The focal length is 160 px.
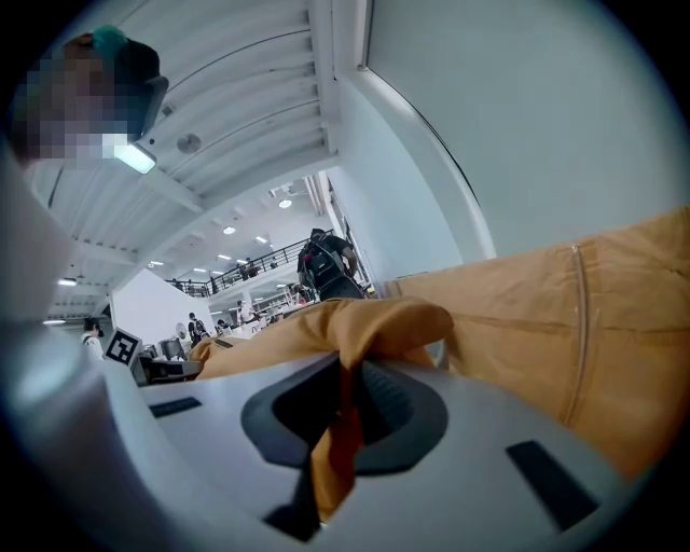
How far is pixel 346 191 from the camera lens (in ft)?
7.169

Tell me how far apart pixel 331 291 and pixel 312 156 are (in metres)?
1.690

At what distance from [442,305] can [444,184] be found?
1.999ft

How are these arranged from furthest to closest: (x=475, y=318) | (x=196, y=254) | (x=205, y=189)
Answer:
(x=196, y=254) → (x=205, y=189) → (x=475, y=318)

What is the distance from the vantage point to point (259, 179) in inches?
67.66

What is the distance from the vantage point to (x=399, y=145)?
68.1cm

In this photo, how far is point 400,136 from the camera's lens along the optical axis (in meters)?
0.661

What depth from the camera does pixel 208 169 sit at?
134.9 centimetres

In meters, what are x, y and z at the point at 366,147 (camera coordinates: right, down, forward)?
(0.142, -0.926, 1.032)

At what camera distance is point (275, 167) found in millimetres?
1734

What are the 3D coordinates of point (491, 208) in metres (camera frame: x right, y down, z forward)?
(0.649, -0.286, 0.565)

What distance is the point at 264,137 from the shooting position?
4.437 feet

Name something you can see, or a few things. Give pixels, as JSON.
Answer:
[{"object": "cloth", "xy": [340, 431]}]

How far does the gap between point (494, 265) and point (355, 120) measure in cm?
132.6

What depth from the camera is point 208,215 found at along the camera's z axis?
173.1 cm

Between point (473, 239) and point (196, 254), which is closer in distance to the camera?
point (473, 239)

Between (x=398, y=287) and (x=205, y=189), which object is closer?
(x=398, y=287)

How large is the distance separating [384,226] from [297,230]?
3935 mm
